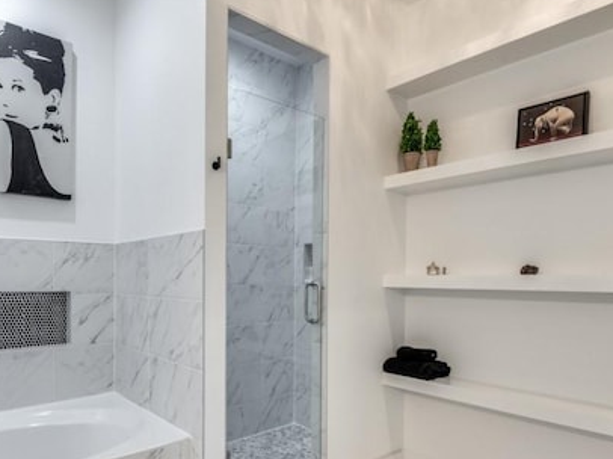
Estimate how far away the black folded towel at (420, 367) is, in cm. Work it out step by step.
Edges: (381, 366), (450, 371)
Actual size ≈ 37.4 cm
Apparent size = √((450 - 381)² + (371 - 366)²) = 69 px
Focal length ≈ 430 px
Depth = focal length × actual size / apparent size = 430 × 37.4 / 69 = 233.1 cm
